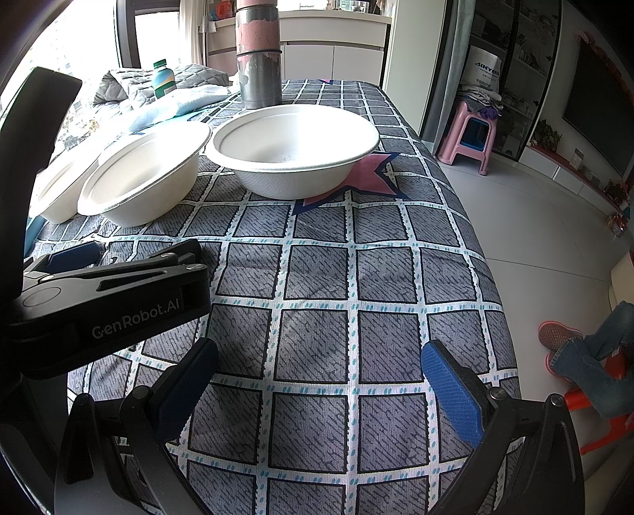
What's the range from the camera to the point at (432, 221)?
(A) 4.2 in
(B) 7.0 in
(B) 7.0 in
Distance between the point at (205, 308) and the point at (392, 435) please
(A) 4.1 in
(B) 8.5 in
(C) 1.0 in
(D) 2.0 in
(A) 4.1 in
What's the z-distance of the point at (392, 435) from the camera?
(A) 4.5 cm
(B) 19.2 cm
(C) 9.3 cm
(C) 9.3 cm
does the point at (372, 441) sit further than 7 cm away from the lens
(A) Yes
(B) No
(A) Yes
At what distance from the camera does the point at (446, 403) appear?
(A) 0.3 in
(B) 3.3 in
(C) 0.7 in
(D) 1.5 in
(B) 3.3 in
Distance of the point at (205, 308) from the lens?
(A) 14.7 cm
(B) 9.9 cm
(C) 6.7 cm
(B) 9.9 cm
